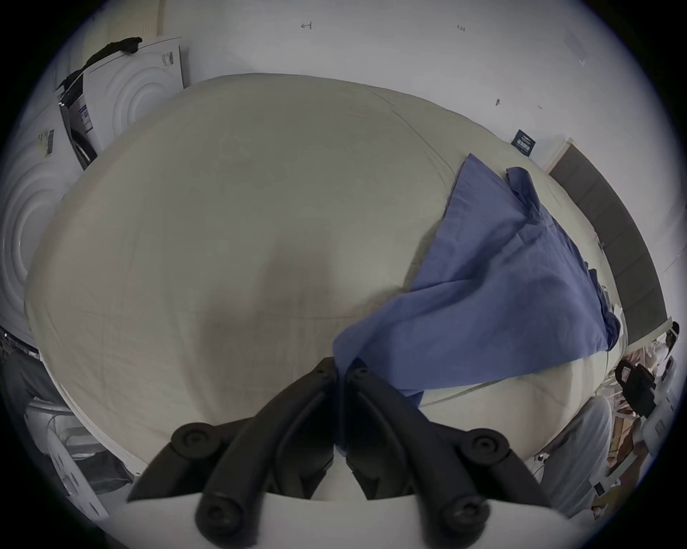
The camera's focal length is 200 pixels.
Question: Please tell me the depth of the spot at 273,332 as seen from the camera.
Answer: 119 millimetres

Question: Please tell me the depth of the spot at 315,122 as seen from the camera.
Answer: 261 millimetres

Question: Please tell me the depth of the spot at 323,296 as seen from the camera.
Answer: 135 millimetres

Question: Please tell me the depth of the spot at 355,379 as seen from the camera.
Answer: 83 millimetres

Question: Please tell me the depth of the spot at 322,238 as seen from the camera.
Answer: 156 millimetres

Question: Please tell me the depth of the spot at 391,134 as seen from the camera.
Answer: 282 millimetres

